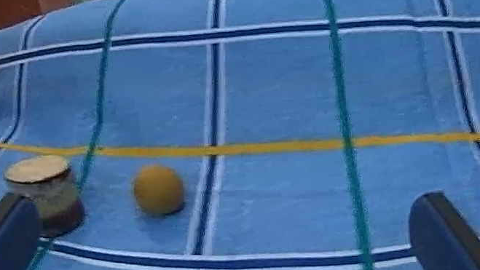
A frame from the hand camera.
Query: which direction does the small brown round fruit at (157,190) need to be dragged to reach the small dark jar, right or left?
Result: left
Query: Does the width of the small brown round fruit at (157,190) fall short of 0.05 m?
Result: yes
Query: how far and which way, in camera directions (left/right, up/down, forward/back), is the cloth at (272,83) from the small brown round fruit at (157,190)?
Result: 0.064 m to the right, 0.053 m up, 0.058 m forward
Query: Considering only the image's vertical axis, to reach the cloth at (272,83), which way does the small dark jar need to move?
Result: up
